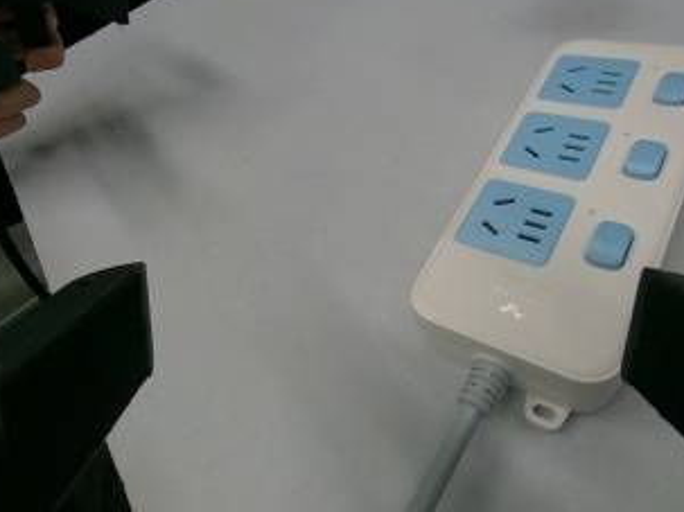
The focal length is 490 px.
**Question:** Confirm or deny: the white power strip is wider than 3 cm. Reply YES or NO.
**Answer:** YES

